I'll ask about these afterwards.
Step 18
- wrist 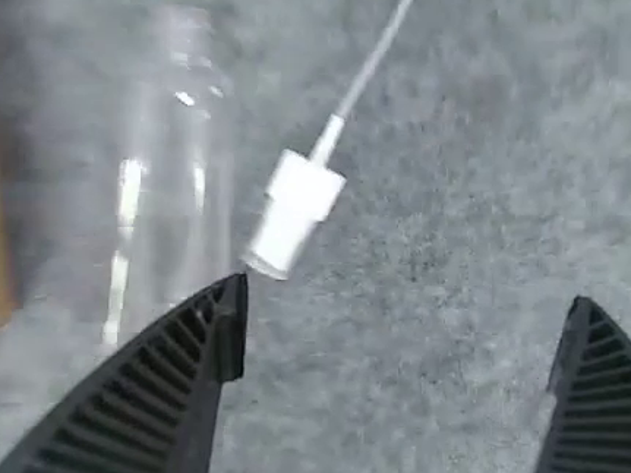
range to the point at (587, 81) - 250 mm
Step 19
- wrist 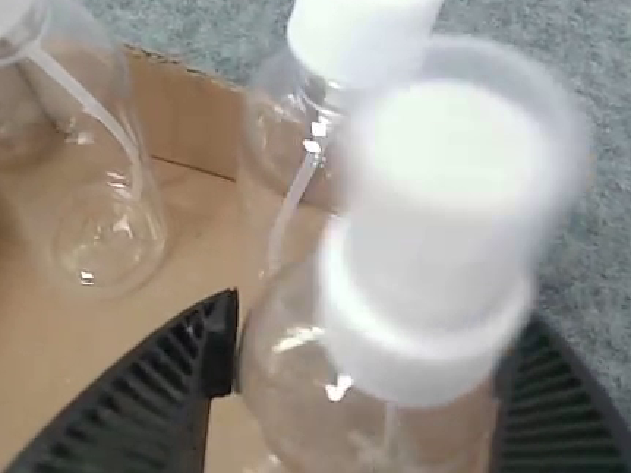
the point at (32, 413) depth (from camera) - 247 mm
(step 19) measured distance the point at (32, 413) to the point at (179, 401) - 172 mm
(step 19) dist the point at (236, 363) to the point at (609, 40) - 318 mm
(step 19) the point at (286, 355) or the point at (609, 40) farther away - The point at (609, 40)
